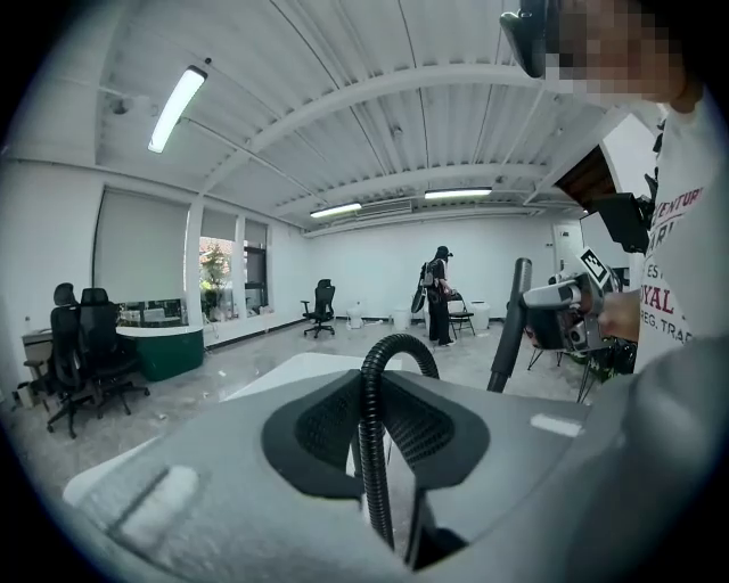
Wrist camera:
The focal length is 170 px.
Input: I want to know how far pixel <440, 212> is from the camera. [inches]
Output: 133.8 inches.
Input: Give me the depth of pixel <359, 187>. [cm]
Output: 276.3 centimetres.
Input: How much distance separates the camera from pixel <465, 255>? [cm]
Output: 353.7 centimetres.
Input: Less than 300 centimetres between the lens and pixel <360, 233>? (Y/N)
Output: N.
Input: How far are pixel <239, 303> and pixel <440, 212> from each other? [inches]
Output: 179.4 inches.
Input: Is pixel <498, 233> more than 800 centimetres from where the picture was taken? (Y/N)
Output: N.
